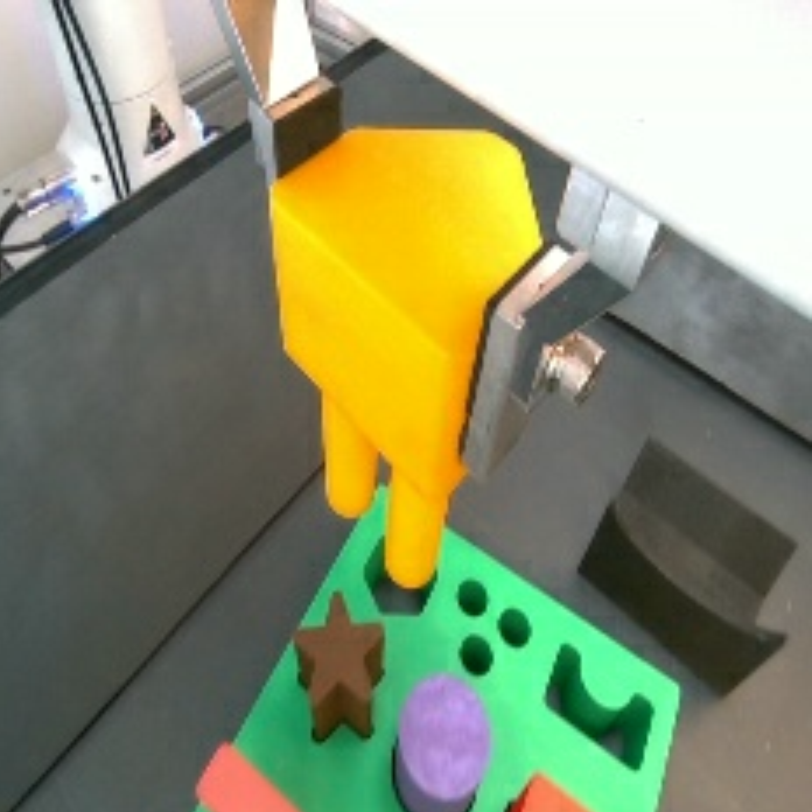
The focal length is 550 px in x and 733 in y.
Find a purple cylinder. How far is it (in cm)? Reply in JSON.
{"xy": [442, 747], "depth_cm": 28.9}
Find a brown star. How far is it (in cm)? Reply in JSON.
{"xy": [341, 659], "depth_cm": 31.2}
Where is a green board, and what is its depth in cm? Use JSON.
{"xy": [561, 698], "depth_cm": 38.7}
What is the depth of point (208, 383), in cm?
43.5
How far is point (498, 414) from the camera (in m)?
0.116
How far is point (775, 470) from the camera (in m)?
0.488
